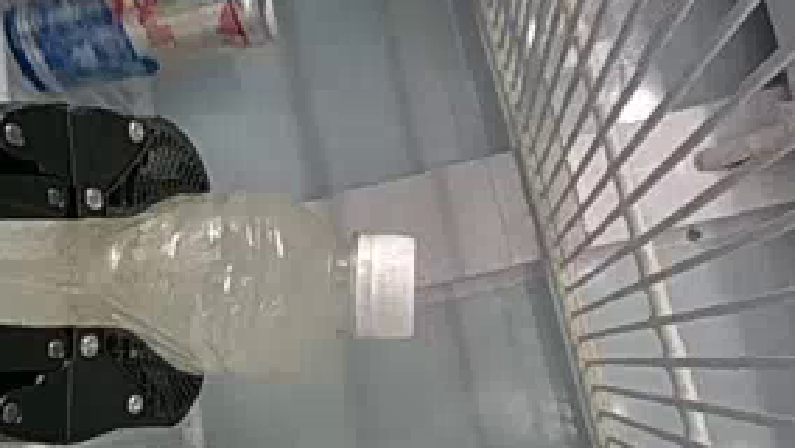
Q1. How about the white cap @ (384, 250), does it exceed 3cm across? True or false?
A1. False.

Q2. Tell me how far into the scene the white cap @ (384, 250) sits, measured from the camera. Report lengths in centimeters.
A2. 16cm.

